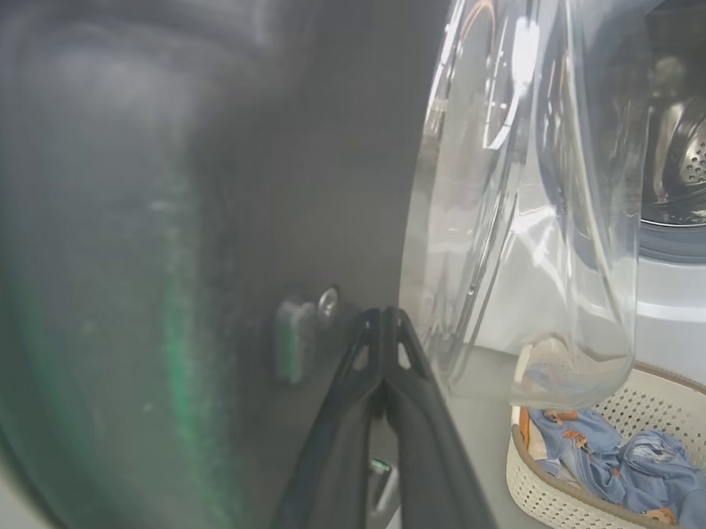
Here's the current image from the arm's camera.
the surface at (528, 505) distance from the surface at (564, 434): 96mm
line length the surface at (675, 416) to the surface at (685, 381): 60mm
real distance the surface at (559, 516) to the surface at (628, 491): 104mm
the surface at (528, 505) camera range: 457mm
